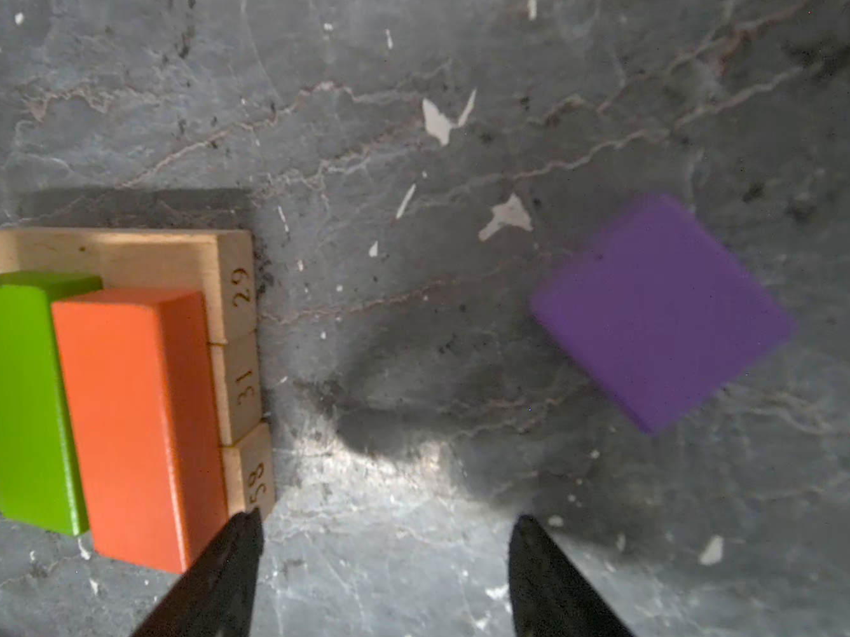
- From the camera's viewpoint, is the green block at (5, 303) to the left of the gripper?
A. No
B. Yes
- B. Yes
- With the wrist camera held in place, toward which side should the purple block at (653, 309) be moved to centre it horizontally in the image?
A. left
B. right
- A. left
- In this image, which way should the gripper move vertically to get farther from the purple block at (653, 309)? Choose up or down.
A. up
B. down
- B. down
